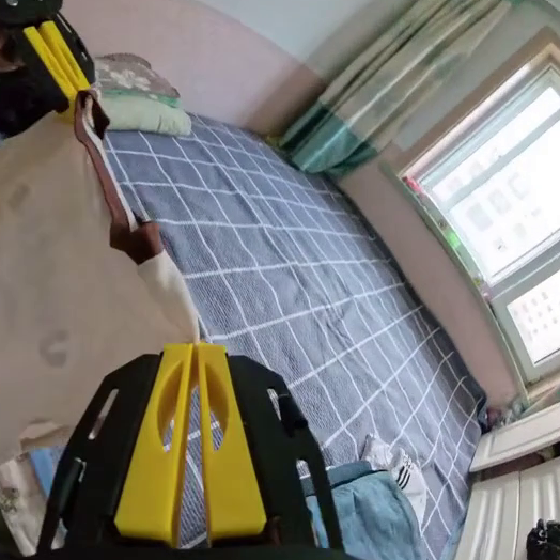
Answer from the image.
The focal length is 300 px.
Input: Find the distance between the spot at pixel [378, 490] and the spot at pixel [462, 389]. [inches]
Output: Approx. 56.9 inches
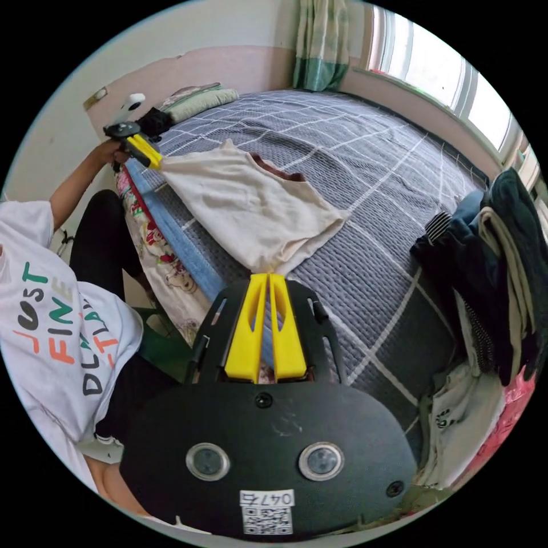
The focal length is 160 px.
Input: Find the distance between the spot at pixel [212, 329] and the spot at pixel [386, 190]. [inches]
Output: Approx. 16.4 inches
